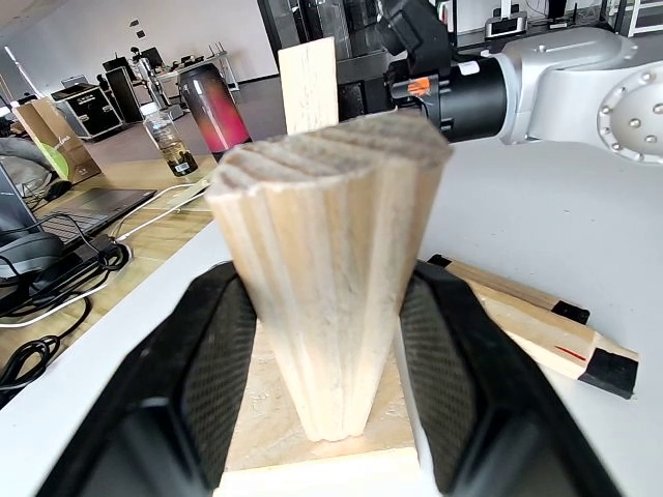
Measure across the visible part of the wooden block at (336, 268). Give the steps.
Physical size: about 4.6 cm
Opposite edges: (224, 234), (404, 289)
Apparent size = sqrt((404 - 224)^2 + (289 - 234)^2) = 188 px
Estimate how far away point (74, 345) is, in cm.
35.6
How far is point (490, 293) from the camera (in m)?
0.253
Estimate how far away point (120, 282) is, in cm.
44.5
